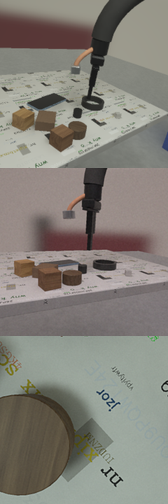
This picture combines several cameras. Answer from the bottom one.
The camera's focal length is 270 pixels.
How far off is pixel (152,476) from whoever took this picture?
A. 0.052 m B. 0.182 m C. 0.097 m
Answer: B
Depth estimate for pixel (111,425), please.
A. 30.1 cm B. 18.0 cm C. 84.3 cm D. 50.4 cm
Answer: B
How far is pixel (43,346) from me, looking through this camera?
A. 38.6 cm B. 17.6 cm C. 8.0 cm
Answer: B
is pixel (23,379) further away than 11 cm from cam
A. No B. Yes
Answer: B
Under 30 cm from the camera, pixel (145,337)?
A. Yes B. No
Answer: A
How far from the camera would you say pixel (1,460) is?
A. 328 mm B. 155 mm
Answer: B
